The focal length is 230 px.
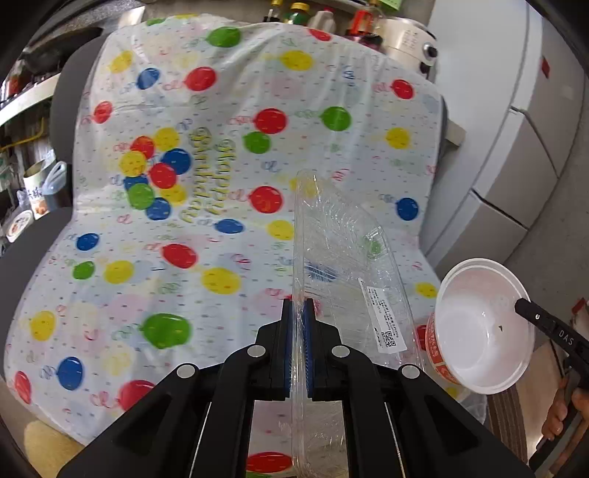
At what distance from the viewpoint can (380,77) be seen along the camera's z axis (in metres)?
0.293

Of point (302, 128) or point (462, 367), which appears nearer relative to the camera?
point (462, 367)

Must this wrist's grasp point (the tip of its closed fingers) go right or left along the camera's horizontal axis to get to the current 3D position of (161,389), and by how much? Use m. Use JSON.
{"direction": "left", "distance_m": 0.044}

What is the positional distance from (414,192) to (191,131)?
403 mm

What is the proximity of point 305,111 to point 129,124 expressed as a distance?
286 millimetres

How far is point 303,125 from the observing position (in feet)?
1.027

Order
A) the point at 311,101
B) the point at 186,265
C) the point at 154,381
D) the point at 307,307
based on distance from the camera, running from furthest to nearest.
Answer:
the point at 311,101 → the point at 186,265 → the point at 154,381 → the point at 307,307

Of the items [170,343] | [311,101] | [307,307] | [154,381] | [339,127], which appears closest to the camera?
[307,307]

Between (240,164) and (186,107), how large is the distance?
0.127 meters

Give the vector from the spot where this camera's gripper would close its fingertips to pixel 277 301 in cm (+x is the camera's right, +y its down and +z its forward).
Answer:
(-2.3, 2.4, 12.8)

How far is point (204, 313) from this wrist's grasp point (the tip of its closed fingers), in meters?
0.129

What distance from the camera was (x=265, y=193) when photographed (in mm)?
353

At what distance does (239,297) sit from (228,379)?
0.187 m

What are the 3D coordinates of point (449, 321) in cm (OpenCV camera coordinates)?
(18.7, 8.6, 22.4)

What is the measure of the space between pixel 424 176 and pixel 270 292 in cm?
35.7

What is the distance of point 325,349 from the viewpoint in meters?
0.082

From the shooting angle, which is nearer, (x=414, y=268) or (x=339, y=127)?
(x=339, y=127)

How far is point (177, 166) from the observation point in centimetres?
29.8

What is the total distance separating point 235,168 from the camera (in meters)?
0.327

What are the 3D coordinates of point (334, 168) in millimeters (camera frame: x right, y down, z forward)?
(62, -135, 353)

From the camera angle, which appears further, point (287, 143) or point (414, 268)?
point (414, 268)

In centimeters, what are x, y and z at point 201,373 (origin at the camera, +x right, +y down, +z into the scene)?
(-3.4, 4.4, 6.8)

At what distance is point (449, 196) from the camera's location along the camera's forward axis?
20.49 inches

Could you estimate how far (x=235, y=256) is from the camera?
0.289 meters

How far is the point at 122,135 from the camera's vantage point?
0.249 m

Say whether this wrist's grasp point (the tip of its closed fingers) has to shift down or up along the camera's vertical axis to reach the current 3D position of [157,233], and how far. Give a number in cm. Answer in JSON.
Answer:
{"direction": "up", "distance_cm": 6.0}

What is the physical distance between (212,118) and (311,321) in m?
0.312
